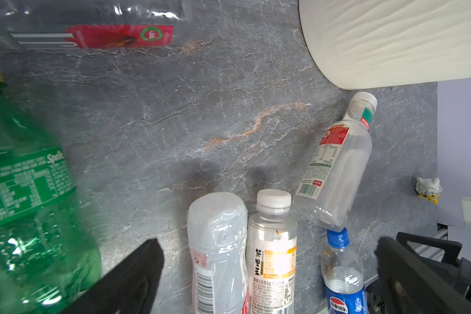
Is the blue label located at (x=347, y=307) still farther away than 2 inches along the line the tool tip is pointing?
Yes
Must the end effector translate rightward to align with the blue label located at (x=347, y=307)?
Yes
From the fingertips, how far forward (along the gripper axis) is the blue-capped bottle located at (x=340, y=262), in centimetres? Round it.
About 14 centimetres
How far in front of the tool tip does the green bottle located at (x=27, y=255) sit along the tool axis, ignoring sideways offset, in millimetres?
About 21 millimetres
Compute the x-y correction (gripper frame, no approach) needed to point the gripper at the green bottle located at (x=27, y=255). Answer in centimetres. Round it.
Left by 14 centimetres, then down by 3 centimetres
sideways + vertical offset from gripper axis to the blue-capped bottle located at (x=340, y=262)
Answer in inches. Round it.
Right by 5 inches, then down by 9 inches
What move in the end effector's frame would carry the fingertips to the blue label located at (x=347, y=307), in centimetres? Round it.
Right by 12 centimetres, then down by 26 centimetres, then forward by 11 centimetres
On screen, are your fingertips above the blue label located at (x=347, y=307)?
Yes
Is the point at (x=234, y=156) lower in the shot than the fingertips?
No
